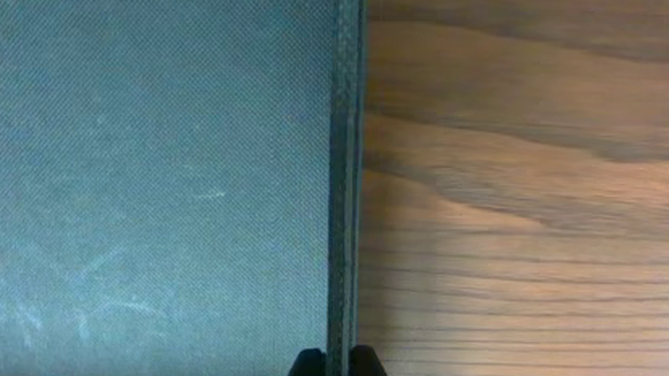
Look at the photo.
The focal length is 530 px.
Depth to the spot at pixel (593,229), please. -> I'd say 143 millimeters.
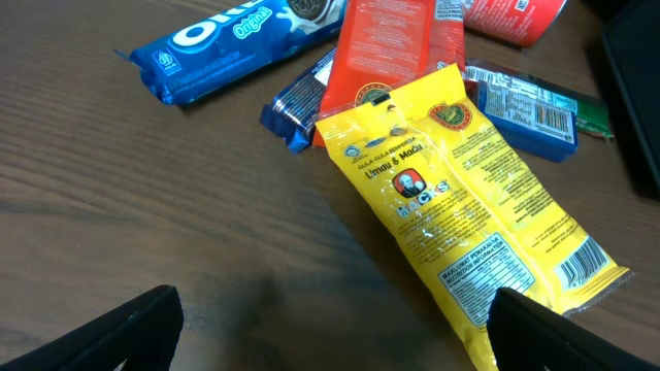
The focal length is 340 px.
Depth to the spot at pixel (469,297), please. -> I'd say 167 millimeters.
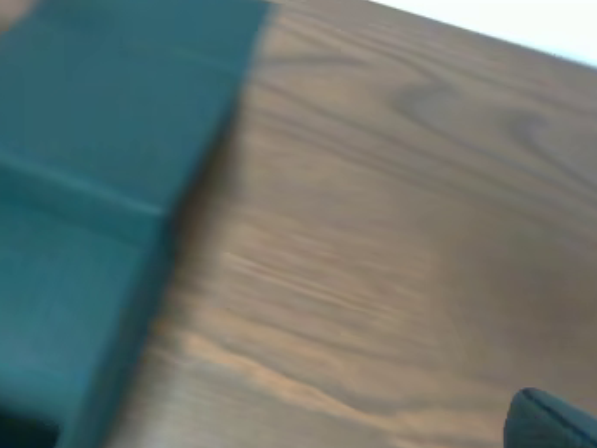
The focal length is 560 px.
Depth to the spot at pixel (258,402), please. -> I'd say 382 millimeters.
